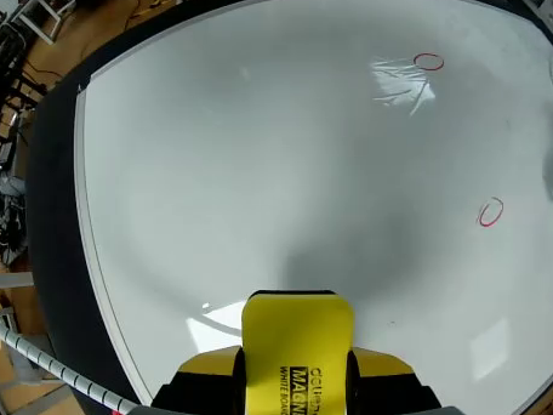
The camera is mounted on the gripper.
### Between the spot at (273, 129) and the yellow eraser at (295, 386), what's closest to the camera? Use a full sentence.
In the depth comparison of the spot at (273, 129) and the yellow eraser at (295, 386), the closer one is the yellow eraser at (295, 386).

### Which one is closer up, the spot at (405, 318) or the spot at (280, 94)? Use a full sentence.
In the depth comparison of the spot at (405, 318) and the spot at (280, 94), the closer one is the spot at (405, 318).

### Who's farther from the camera here, the spot at (472, 69) or the spot at (404, 259)? Use a full sentence.
Depth comparison of the spot at (472, 69) and the spot at (404, 259): the farther is the spot at (472, 69).

### What's the range from the camera to the spot at (340, 117)? Use a full sentence.
The spot at (340, 117) appears at a camera distance of 19.4 centimetres.

### Please compute the straight-line distance between the spot at (280, 94) and the yellow eraser at (295, 386). Use a full sentence.
As the crow flies, the spot at (280, 94) to the yellow eraser at (295, 386) is 20.5 centimetres.

### Report the point-to-point distance between the spot at (273, 129) and the spot at (340, 117). Use a full sentence.
In the real scene, the spot at (273, 129) and the spot at (340, 117) are separated by 5.4 centimetres, point to point.

### Camera-to-spot at (369, 131) range? Use a full sentence.
Relative to the camera, the spot at (369, 131) sits at a depth of 19.0 centimetres.

### For the log: distance between the spot at (369, 131) and the spot at (472, 69)? Use a full sentence.
Going straight from the spot at (369, 131) to the spot at (472, 69) covers 18.0 centimetres.

